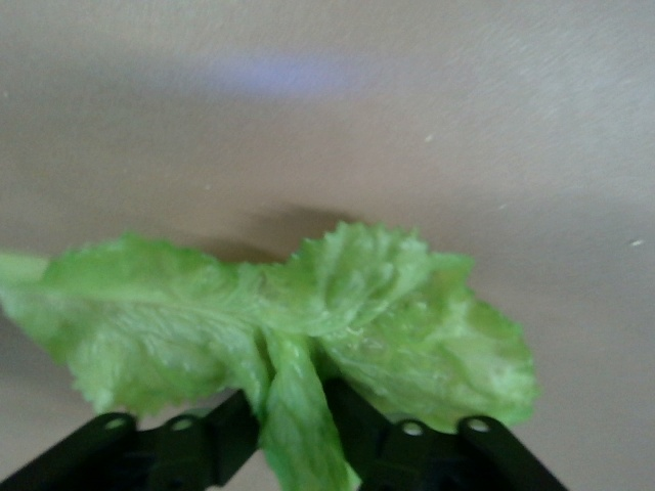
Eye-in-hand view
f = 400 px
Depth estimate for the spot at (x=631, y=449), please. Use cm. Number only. 15.7
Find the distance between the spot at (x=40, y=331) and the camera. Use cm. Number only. 11.5
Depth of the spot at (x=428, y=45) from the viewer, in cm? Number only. 10.8
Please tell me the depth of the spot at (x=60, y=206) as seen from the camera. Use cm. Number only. 12.7
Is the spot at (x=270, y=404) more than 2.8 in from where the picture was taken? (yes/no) Yes
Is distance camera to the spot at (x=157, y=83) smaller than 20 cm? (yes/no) Yes
